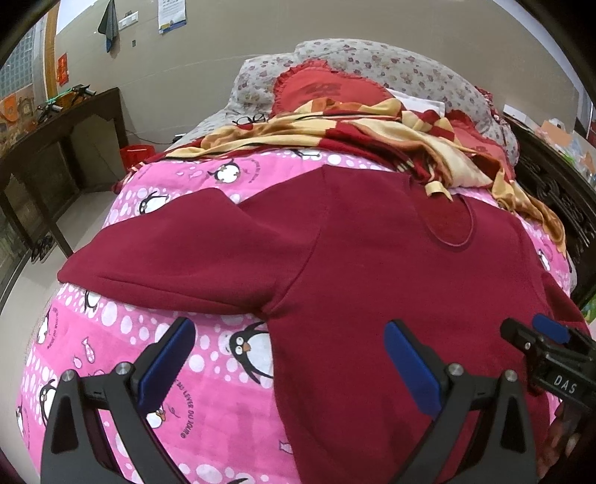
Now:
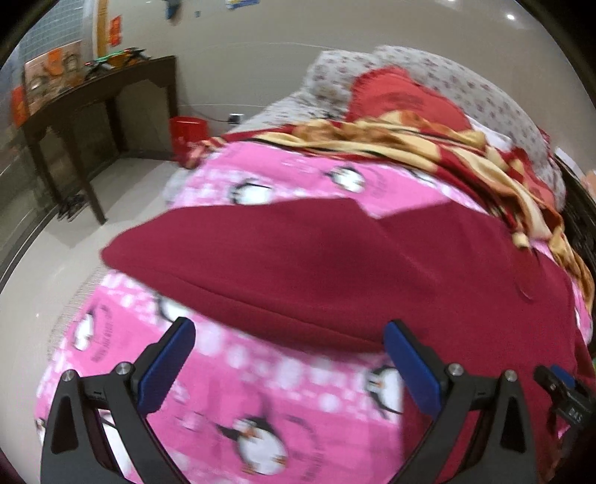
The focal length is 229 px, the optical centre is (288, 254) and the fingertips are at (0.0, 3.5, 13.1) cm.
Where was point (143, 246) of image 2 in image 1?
[81, 260]
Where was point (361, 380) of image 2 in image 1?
[225, 342]
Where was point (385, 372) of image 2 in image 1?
[250, 335]
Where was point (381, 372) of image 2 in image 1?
[246, 335]
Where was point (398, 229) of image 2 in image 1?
[262, 205]
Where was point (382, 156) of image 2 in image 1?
[263, 145]
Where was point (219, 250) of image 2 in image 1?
[122, 250]
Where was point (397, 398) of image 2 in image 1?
[267, 362]
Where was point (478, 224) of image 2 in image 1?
[366, 181]
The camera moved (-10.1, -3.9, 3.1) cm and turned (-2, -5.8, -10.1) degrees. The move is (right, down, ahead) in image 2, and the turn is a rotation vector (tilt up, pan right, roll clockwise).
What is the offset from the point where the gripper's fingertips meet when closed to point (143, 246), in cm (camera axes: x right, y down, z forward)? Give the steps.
Match in image 1: (81, 260)
Lens distortion: too large to triangulate
Depth by eye ≈ 21.4 cm
Right of the camera ≈ -15.9 cm
Down from the camera ≈ -0.9 cm
From the fingertips = (right, down, depth) - fingertips = (-15.9, -0.9, 21.4) - (0.0, 3.5, 13.1) = (-15.9, -4.4, 8.3) cm
Would closing now pinch that exact spot? no
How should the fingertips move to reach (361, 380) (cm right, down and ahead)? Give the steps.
Match in image 1: (225, 342)
Lens distortion: too large to triangulate
Depth by eye ≈ 15.0 cm
Right of the camera ≈ 5.7 cm
Down from the camera ≈ 9.7 cm
From the fingertips = (right, down, depth) - fingertips = (5.7, 9.7, 15.0) - (0.0, 3.5, 13.1) = (5.7, 6.2, 1.9) cm
Would closing now pinch that exact spot? no
